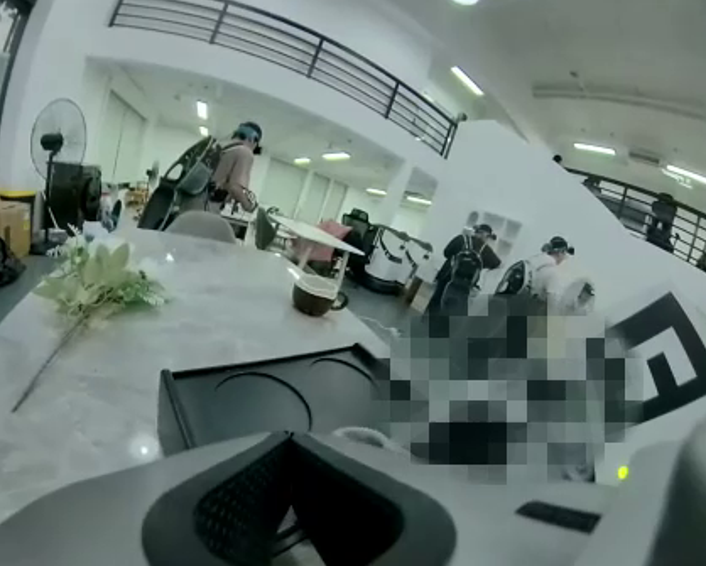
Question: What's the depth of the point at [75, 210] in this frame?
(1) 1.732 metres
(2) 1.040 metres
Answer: (1) 1.732 metres

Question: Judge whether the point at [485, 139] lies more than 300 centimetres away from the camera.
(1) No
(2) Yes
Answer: (2) Yes

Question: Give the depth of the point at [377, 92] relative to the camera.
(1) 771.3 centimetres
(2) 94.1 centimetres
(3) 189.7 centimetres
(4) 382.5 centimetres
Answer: (4) 382.5 centimetres

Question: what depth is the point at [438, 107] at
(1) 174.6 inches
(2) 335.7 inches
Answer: (1) 174.6 inches

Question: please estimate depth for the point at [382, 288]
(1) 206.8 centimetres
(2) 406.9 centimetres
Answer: (2) 406.9 centimetres

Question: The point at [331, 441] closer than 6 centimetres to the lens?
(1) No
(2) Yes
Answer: (1) No

